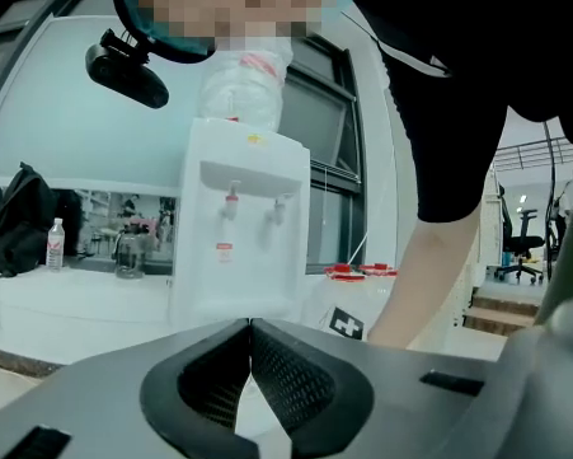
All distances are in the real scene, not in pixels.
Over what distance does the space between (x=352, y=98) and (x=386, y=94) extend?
13.09 inches

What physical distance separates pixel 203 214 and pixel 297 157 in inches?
11.09

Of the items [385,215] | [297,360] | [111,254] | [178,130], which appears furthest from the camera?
[385,215]

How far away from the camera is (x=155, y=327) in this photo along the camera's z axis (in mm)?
519

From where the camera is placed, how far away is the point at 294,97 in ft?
4.404

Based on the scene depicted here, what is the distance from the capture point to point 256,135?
420 millimetres

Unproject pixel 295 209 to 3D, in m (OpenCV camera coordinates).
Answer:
(0.024, -0.053, 0.499)

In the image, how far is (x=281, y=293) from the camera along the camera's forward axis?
497mm

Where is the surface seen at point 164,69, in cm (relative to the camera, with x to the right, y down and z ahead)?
(-69.9, -100.4, 80.8)

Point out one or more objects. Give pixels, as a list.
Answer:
- white desktop water dispenser (238, 235)
- black backpack (19, 221)

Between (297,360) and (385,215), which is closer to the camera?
(297,360)

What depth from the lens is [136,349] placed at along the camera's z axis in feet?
0.195

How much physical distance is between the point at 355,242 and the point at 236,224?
53.59 inches

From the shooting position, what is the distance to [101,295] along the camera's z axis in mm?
443

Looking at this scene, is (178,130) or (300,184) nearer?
(300,184)

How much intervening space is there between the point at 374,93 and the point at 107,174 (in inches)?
83.49

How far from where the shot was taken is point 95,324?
410 millimetres

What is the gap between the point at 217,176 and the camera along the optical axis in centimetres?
38.6
